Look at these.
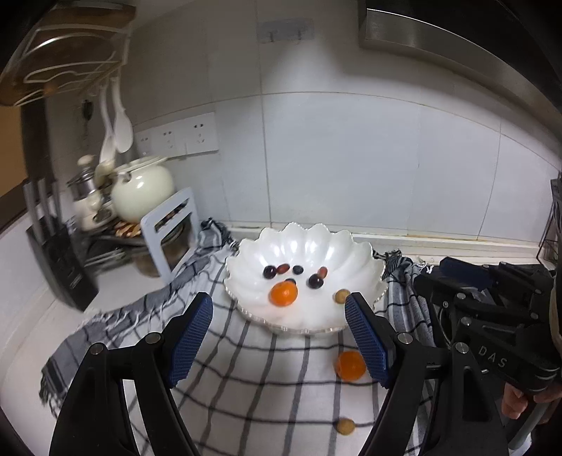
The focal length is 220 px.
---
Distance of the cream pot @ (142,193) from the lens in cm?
37.2 cm
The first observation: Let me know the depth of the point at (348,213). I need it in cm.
47.4 cm
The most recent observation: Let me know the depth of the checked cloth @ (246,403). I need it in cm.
22.3 cm
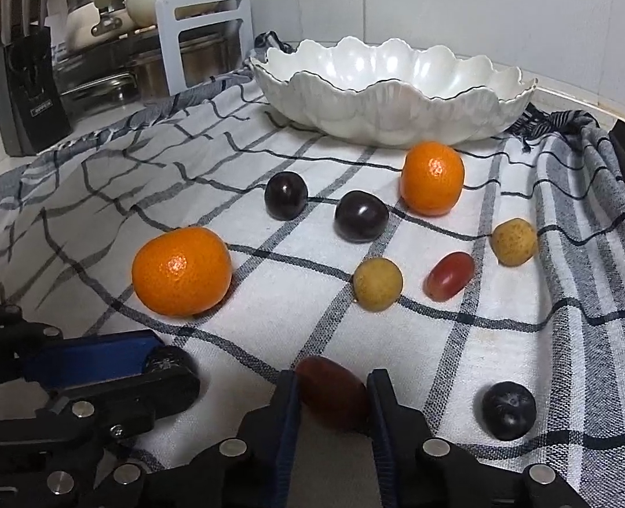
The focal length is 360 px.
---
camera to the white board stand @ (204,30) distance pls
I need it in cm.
43.6 cm
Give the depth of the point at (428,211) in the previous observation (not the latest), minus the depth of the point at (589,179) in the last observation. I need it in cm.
21.8 cm
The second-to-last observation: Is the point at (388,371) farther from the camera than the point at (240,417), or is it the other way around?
the point at (240,417)
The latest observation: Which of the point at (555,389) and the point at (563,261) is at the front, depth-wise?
the point at (555,389)
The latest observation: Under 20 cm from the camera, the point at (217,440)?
yep
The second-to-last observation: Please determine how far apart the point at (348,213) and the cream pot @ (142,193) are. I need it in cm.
45.2 cm
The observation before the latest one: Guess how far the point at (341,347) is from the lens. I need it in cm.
29.0 cm
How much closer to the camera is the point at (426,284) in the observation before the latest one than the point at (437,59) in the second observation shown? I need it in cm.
26.4 cm
